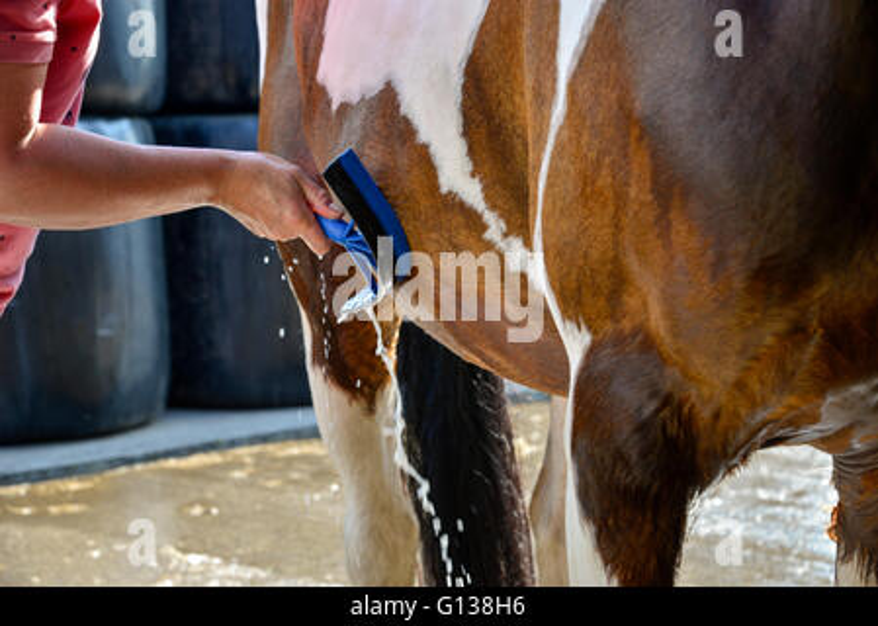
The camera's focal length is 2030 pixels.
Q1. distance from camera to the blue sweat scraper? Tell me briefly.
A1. The depth is 257 centimetres.

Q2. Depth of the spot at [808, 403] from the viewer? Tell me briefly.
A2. The depth is 211 centimetres.

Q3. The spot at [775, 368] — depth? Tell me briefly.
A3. The depth is 208 centimetres.

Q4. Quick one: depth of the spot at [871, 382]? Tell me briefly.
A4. Its depth is about 210 centimetres.

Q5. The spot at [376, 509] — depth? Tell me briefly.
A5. It's roughly 322 centimetres from the lens.

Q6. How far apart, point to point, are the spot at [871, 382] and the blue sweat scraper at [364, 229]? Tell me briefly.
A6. Just about 74 centimetres.

